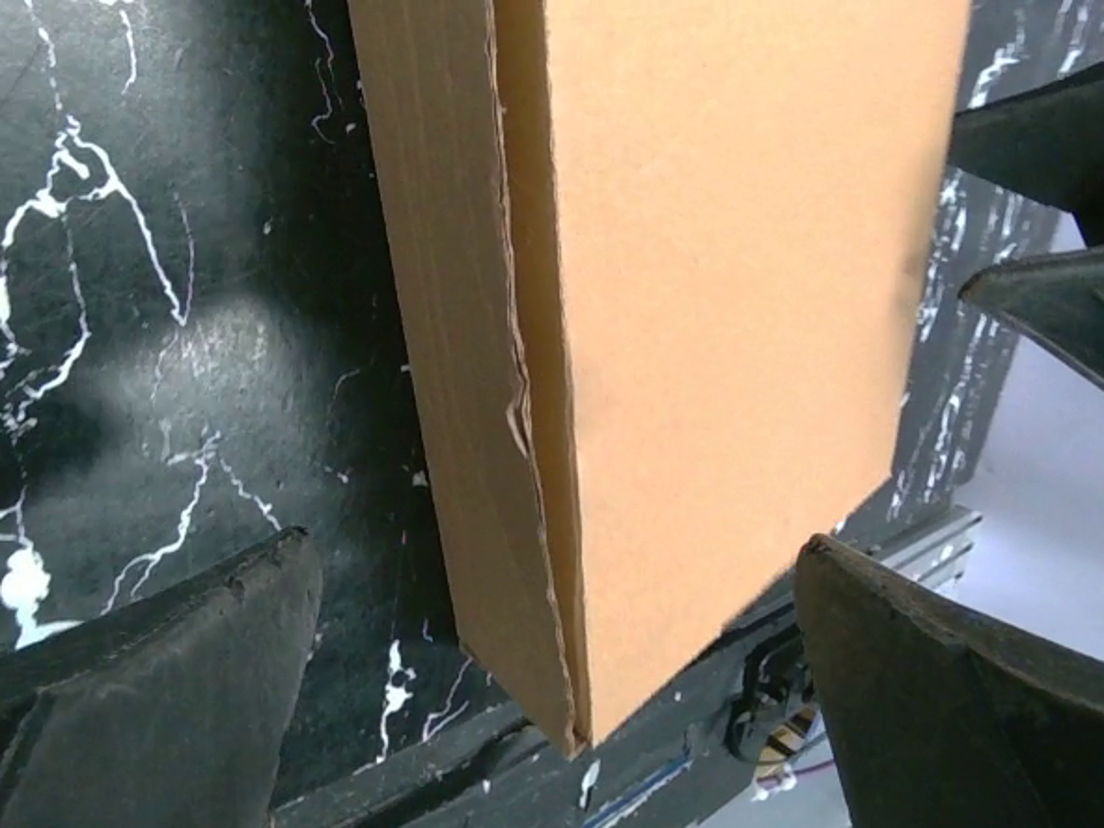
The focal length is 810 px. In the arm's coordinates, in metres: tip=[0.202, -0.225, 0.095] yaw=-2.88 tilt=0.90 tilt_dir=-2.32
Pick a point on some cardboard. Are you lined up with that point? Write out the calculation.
Cardboard: at (661, 163)
Where the gripper would land if lowered vertically: (319, 429)
Gap right in the picture: about 0.048 m
Gap up in the picture: about 0.063 m
Picture right, in the arm's axes = (cos(yaw), sin(yaw)) = (cos(-2.88), sin(-2.88)) = (-0.966, -0.259)
Picture up, in the arm's axes = (-sin(yaw), cos(yaw)) = (0.259, -0.966)
Move = gap right * picture right + gap up * picture up = 0.048 * (-0.966, -0.259) + 0.063 * (0.259, -0.966) = (-0.030, -0.073) m
Goal = tip + move = (0.202, -0.225) + (-0.030, -0.073) = (0.172, -0.298) m
Distance to move = sqrt((-0.030)^2 + (-0.073)^2) = 0.079 m
Lined up (within 0.02 m)? 0.079 >= 0.02, so no
